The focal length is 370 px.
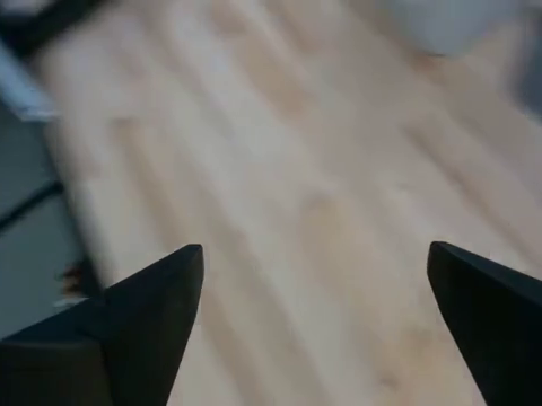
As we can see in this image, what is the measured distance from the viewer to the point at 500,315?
0.264 ft

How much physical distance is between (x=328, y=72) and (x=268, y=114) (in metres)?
0.074

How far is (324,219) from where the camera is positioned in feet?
1.066

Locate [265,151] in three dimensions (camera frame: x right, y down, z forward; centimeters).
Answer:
(-0.5, -5.1, 36.4)

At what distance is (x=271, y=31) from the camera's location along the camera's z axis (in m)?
0.408

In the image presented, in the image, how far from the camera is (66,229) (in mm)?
410

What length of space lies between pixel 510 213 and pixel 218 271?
251 mm

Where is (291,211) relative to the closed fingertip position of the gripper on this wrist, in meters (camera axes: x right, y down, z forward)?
(0.003, -0.011, 0.228)

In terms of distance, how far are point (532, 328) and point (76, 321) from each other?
0.086 meters

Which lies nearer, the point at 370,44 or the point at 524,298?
the point at 524,298

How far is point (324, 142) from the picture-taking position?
1.141ft

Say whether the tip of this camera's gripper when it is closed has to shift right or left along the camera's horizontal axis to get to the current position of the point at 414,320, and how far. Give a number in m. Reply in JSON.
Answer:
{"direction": "right", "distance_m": 0.095}

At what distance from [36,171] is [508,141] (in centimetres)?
50.3

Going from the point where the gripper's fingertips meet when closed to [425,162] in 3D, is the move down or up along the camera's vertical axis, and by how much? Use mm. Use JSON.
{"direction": "up", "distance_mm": 53}

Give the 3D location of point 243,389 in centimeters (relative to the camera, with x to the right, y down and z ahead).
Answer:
(-2.2, 15.3, 30.3)

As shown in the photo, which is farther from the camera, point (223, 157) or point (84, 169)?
point (84, 169)

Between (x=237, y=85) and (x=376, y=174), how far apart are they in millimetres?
182

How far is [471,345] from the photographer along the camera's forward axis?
9.2cm

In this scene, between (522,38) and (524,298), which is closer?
(524,298)

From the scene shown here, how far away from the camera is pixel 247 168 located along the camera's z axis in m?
0.364

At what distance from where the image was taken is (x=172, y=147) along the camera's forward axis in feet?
1.312

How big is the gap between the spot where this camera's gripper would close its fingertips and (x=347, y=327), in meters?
0.206

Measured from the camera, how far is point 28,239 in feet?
1.423

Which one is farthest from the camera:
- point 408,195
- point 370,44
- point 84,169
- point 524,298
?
point 84,169

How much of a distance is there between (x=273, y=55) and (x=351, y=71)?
8.9cm

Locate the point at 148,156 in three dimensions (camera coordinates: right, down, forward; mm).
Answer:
(-132, -51, 406)

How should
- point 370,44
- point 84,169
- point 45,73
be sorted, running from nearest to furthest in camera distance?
point 370,44 → point 84,169 → point 45,73
